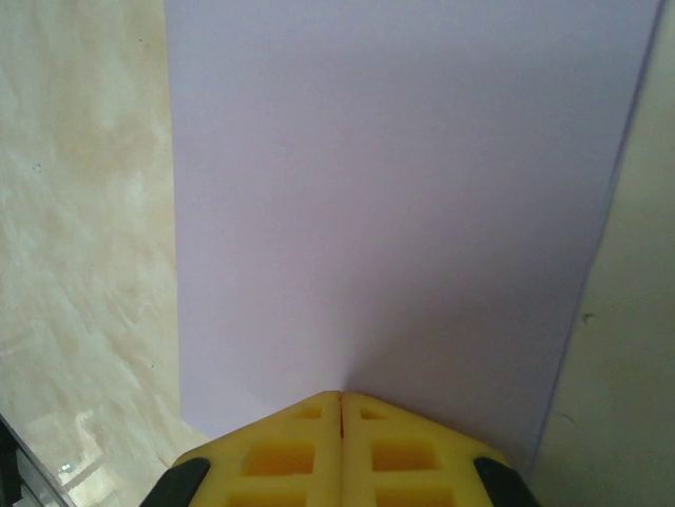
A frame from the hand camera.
Question: how far is the surface at (532, 364) from the lavender sheet near (400, 211) in real life
Roughly is fine.
Answer: about 35 millimetres

Question: How far back from the lens is the surface at (538, 386)? Roughly is fine.
Answer: about 69 millimetres

Question: Say the depth of the surface at (532, 364). Roughly is fine.
Answer: about 69 millimetres

Question: camera to the lavender sheet near (400, 211) distance pls
Roughly is fine.
Answer: about 77 millimetres

